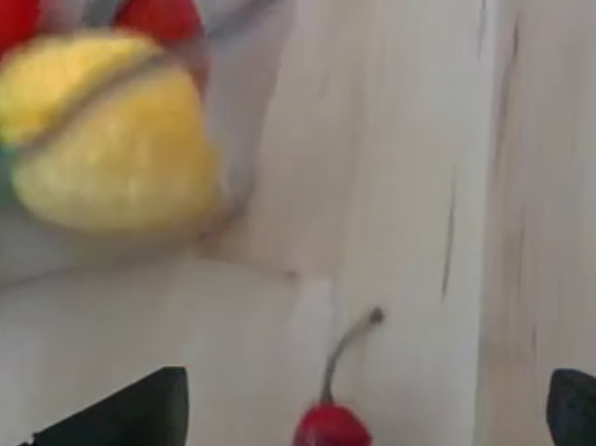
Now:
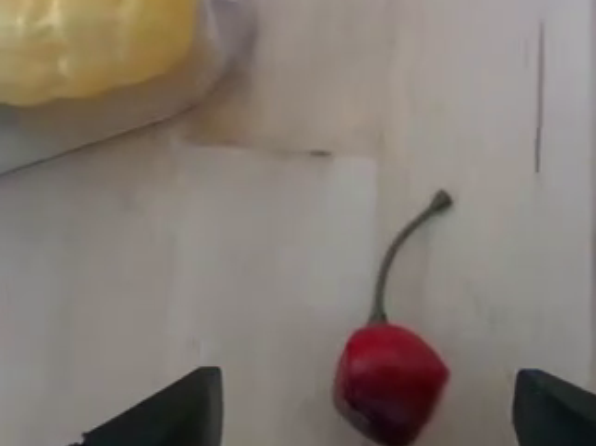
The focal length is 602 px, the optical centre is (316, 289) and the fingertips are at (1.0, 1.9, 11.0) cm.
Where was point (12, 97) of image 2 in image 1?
[82, 225]
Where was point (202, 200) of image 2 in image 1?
[204, 301]
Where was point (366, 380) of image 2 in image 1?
[314, 441]
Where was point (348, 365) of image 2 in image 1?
[303, 431]
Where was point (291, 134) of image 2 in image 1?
[273, 258]
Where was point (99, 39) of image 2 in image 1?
[155, 203]
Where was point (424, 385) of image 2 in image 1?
out of view
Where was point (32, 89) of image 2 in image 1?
[99, 223]
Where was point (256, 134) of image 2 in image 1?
[248, 256]
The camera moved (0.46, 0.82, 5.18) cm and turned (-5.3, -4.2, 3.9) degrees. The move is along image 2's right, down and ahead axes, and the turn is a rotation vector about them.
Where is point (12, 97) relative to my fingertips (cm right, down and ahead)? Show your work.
Same point in image 1: (82, 225)
Lens distortion: small
Corrected for the turn = (82, 225) rotated by (5.3, 4.2, -3.9) degrees = (123, 185)
Disparity in x = 123 - 12 = 111 px
Pixels from centre = 123 - 316 = -193 px
Depth = (focal length * move right - pixels from centre * move ahead) / disparity = (602 * 0.46 - (-193) * 5.18) / 111 = (276.92 - (-999.74)) / 111 = 1276.66 / 111 = 11.5 cm
Right of the camera = (x - centre x) * depth / focal length = (12 - 316) * 11.5 / 602 = -5.8 cm
Down from the camera = (y - centre y) * depth / focal length = (97 - 289) * 11.5 / 602 = -3.7 cm
From the fingertips = (right, down, depth) - fingertips = (-5.8, -3.7, 11.5) - (1.0, 1.9, 11.0) = (-6.8, -5.6, 0.5) cm
Is that point where the fingertips would close? no
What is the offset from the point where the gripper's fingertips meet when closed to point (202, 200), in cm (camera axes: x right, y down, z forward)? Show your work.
Same point in image 1: (204, 301)
Lens distortion: small
Corrected for the turn = (204, 301) rotated by (5.3, 4.2, -3.9) degrees = (248, 251)
Disparity in y = 251 - 200 = 51 px
Pixels from centre = 251 - 289 = -38 px
Depth = (focal length * move down - pixels from centre * move ahead) / disparity = (602 * 0.82 - (-38) * 5.18) / 51 = (493.64 - (-196.84)) / 51 = 690.48 / 51 = 13.5 cm
Right of the camera = (x - centre x) * depth / focal length = (202 - 316) * 13.5 / 602 = -2.6 cm
Down from the camera = (y - centre y) * depth / focal length = (200 - 289) * 13.5 / 602 = -2.0 cm
From the fingertips = (right, down, depth) - fingertips = (-2.6, -2.0, 13.5) - (1.0, 1.9, 11.0) = (-3.6, -3.9, 2.5) cm
Is that point where the fingertips would close? no
